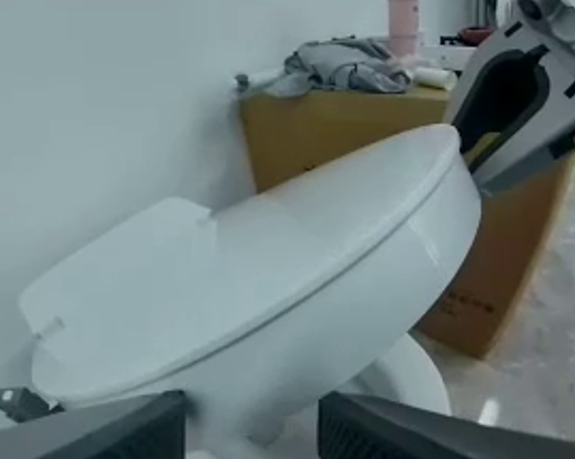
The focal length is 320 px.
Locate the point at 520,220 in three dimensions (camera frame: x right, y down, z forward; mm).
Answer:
(465, -19, 583)

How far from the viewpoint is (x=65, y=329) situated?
410mm

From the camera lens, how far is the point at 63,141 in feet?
1.889

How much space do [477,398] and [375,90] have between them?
2.622 feet

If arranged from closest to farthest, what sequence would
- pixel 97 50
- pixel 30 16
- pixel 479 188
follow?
1. pixel 479 188
2. pixel 30 16
3. pixel 97 50

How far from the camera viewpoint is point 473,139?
0.226m

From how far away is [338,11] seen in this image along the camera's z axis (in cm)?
116.3

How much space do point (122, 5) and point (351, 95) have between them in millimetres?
547

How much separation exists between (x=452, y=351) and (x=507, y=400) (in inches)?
8.04

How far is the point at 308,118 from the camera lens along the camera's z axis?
2.577 ft

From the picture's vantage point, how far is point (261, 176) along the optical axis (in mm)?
1036

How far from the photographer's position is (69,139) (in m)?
0.586

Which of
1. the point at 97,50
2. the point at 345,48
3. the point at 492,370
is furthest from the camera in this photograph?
the point at 492,370

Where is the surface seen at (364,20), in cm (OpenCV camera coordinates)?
(36.6, -95.1, 132.8)

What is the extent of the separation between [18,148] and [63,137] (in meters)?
0.097

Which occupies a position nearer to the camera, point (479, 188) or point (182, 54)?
point (479, 188)

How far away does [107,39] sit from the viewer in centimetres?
58.0

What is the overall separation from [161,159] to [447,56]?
2.720ft

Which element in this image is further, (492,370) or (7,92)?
(492,370)

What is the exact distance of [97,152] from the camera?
64.4 centimetres

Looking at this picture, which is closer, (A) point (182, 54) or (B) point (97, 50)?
(B) point (97, 50)

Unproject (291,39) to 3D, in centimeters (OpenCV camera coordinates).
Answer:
(2.5, -64.7, 101.5)

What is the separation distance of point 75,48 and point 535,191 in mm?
942
